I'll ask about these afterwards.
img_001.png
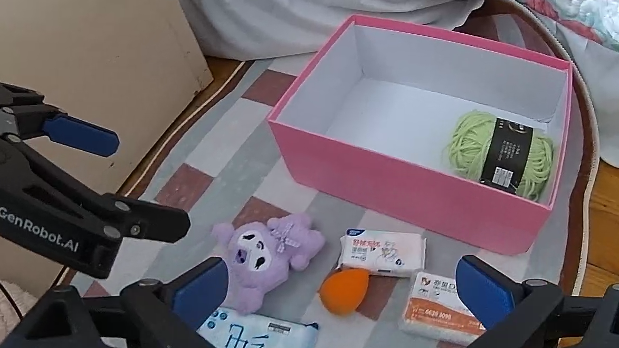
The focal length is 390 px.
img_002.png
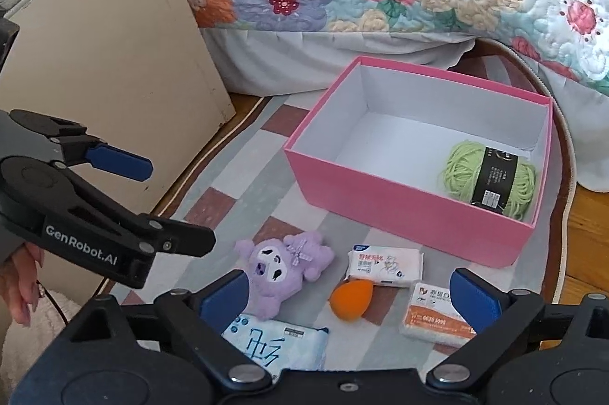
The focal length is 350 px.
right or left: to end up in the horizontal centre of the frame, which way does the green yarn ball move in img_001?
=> left
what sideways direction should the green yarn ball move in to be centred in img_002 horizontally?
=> left
